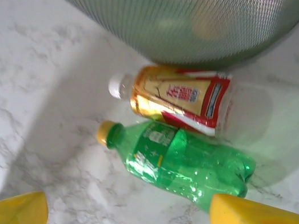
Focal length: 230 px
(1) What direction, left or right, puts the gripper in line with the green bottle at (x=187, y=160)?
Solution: I'm going with right.
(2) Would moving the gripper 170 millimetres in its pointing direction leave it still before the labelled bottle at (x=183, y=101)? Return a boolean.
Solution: false
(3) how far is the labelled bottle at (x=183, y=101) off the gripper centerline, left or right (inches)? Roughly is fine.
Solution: It's 2 inches right.
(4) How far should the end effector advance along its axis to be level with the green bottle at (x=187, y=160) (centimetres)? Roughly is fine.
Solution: 9 centimetres forward.
